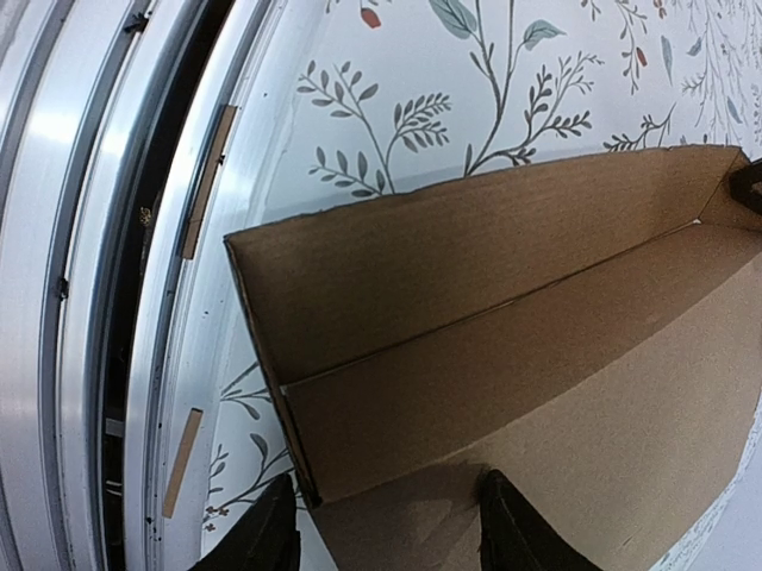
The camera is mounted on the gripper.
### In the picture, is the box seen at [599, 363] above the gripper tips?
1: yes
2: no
1

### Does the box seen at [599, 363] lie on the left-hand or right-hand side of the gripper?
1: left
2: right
2

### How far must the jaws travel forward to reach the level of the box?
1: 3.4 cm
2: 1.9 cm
2

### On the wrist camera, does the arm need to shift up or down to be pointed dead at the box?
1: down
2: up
2

